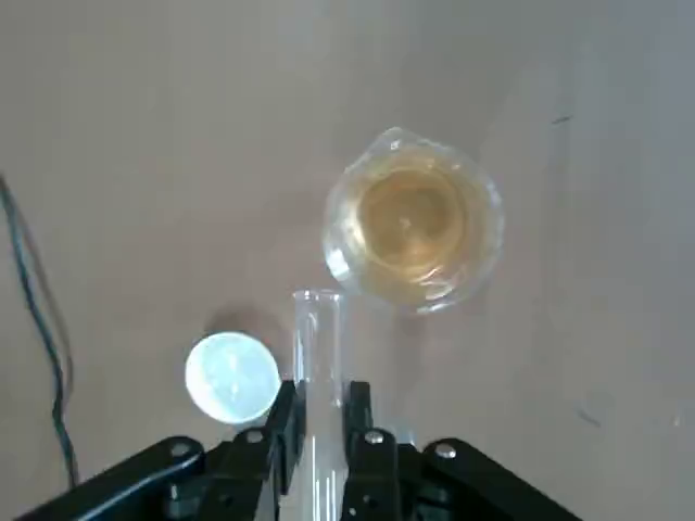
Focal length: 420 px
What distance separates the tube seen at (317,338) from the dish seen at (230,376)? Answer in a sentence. The 3D distance between the tube seen at (317,338) and the dish seen at (230,376) comes to 171 millimeters.
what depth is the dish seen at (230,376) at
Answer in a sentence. The depth of the dish seen at (230,376) is 293 millimeters.
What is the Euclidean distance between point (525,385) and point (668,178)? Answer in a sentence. A straight line from point (525,385) to point (668,178) would be 164 millimeters long.
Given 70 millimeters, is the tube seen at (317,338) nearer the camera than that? no
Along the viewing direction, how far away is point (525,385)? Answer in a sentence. Point (525,385) sits 298 millimeters from the camera.
